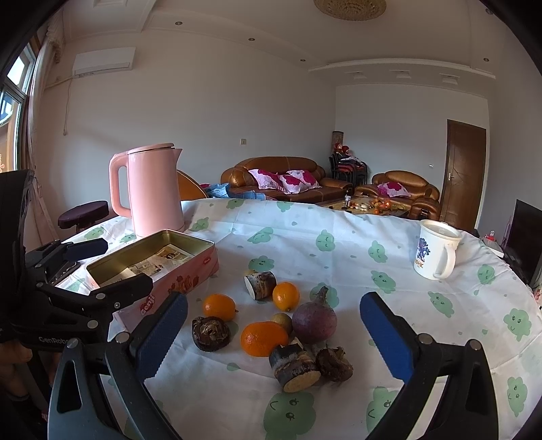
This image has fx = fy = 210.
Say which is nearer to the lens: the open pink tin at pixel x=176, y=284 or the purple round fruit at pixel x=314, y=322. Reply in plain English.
Should be the purple round fruit.
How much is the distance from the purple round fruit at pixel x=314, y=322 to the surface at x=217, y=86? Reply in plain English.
3128 millimeters or so.
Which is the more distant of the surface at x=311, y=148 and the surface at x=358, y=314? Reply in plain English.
The surface at x=311, y=148 is the farther one.
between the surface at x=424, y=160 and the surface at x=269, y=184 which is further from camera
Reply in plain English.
the surface at x=424, y=160
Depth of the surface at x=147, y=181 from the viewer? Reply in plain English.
The depth is 394 millimeters.
